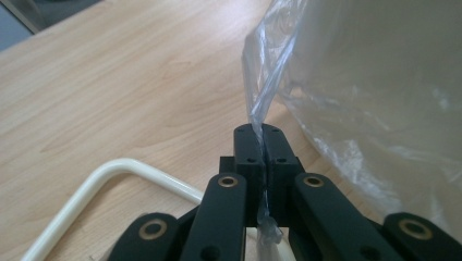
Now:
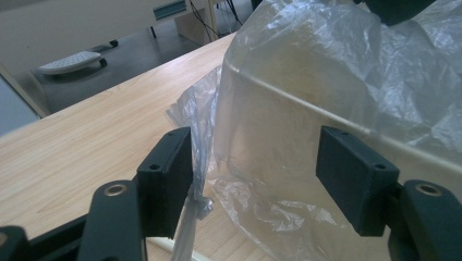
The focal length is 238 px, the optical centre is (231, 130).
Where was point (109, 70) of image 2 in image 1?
out of view
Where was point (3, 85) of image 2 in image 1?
out of view
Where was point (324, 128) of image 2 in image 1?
moved
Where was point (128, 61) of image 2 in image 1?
out of view
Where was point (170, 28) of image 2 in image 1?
out of view
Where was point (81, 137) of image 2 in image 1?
[80, 61]
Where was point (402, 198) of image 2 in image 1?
on the gripper
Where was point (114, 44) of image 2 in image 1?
out of view
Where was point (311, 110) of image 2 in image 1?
out of view
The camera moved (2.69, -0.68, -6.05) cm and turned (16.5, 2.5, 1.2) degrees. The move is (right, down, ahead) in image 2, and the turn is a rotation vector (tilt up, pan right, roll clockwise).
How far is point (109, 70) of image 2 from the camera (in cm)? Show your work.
Same point in image 1: out of view, so can't triangulate
Estimated depth: about 168.9 cm
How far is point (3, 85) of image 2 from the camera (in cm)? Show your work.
Same point in image 1: out of view, so can't triangulate
Estimated depth: about 107.8 cm
